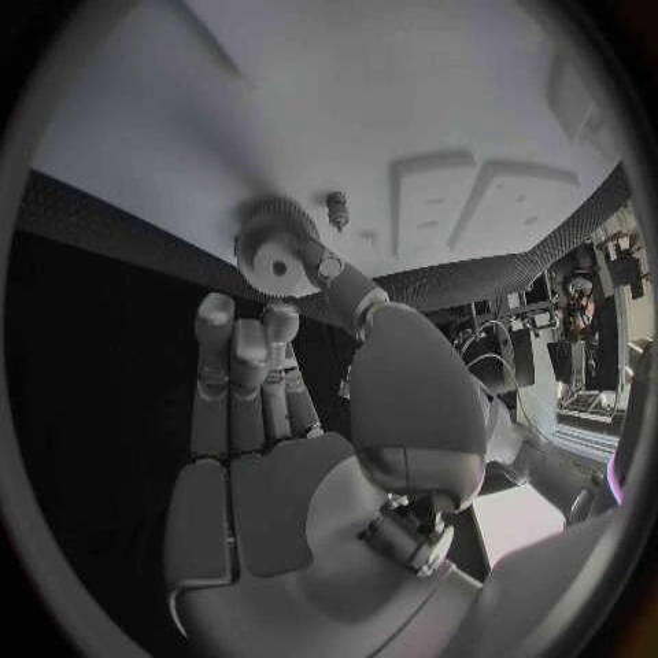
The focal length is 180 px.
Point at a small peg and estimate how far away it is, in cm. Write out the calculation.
Pixel: (336, 209)
Edge pixels: (334, 193), (341, 230)
Size in the image = sqrt((341 - 334)^2 + (230 - 193)^2) = 38 px
Actual size: about 2.1 cm
Depth = focal length * actual size / size in the image = 180 * 2.1 / 38 = 9.9 cm
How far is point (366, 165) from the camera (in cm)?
8.7
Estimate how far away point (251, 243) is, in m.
0.109
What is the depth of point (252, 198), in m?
0.100
